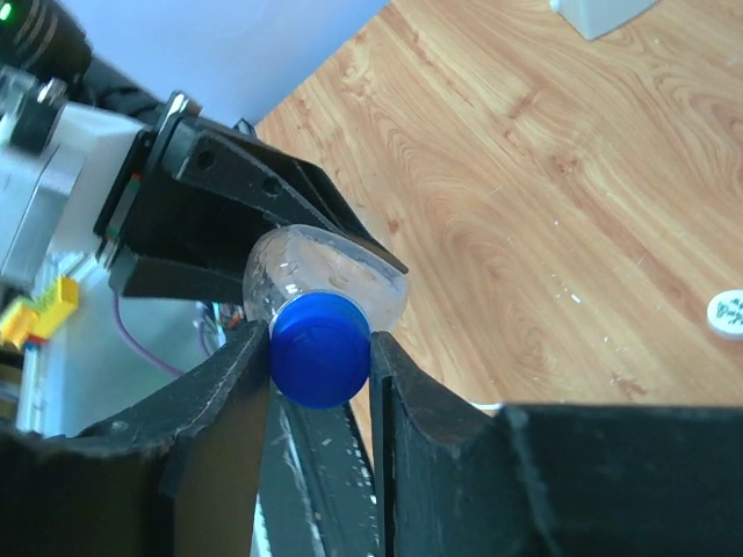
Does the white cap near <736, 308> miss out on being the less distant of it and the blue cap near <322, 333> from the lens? yes
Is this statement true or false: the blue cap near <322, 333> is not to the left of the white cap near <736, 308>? false
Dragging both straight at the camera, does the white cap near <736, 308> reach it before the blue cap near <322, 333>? no
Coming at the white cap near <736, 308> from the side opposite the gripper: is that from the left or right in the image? right
